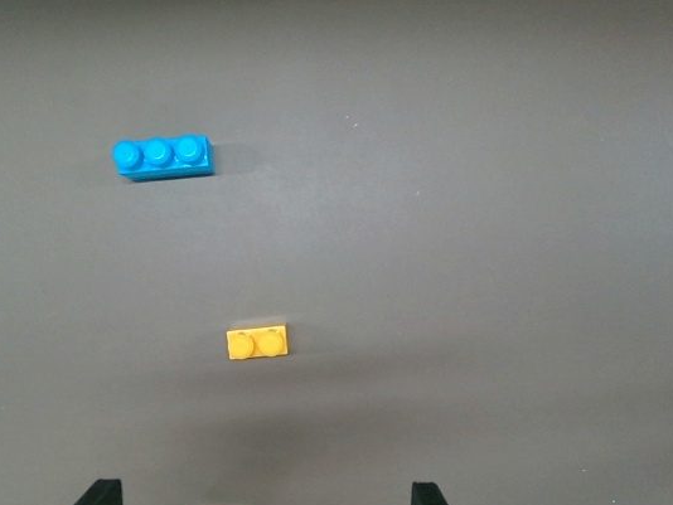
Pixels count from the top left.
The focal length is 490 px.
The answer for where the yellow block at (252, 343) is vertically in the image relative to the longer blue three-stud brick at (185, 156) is down.
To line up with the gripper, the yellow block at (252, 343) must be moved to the right in this image.
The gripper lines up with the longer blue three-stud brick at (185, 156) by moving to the left.
